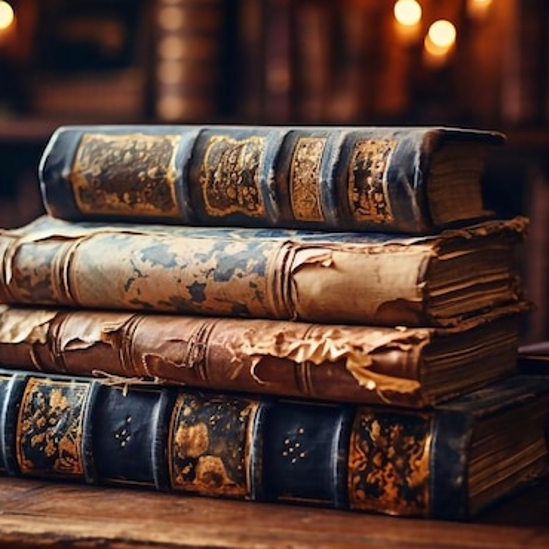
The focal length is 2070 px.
estimated 3D distance, the old book seen at 202,439 to the gilded spine decoration seen at 125,175	0.124 m
object width the gilded spine decoration seen at 125,175	0.046 m
camera range to the gilded spine decoration seen at 125,175	0.898 m
